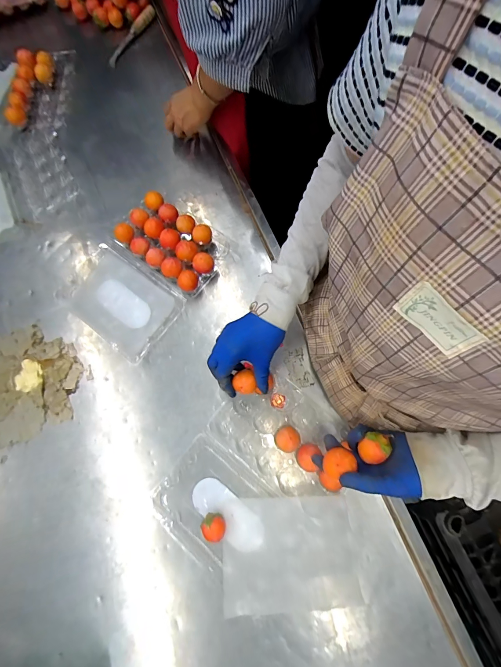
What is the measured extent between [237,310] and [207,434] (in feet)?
0.761

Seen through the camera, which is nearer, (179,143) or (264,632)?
(264,632)

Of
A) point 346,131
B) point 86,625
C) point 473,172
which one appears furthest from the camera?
point 86,625

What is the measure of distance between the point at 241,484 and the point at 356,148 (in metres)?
0.501

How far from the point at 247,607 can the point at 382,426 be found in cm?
31.5

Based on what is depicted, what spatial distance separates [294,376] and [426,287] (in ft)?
1.205

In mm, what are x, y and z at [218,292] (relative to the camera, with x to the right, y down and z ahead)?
(-64, -81, 602)

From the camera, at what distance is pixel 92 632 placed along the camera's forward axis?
0.459 meters

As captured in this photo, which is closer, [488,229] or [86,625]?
[488,229]

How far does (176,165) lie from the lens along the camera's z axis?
0.642 metres

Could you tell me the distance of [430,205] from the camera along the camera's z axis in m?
0.183

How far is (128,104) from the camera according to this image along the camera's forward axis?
67.4cm

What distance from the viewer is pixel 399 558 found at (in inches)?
18.31

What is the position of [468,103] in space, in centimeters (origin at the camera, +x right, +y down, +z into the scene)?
(12.1, -12.8, 17.0)

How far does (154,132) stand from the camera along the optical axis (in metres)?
0.662

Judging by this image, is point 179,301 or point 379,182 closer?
point 379,182

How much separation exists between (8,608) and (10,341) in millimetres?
438

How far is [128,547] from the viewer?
1.606 ft

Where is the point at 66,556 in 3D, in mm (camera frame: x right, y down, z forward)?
(-296, 359, 491)

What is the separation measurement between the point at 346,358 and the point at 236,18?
423 millimetres

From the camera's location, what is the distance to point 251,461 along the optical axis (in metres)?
0.498

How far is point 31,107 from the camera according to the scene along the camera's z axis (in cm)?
67.7

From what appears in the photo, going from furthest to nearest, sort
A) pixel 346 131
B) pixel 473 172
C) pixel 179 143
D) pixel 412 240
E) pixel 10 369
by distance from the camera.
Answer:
pixel 179 143
pixel 10 369
pixel 346 131
pixel 412 240
pixel 473 172
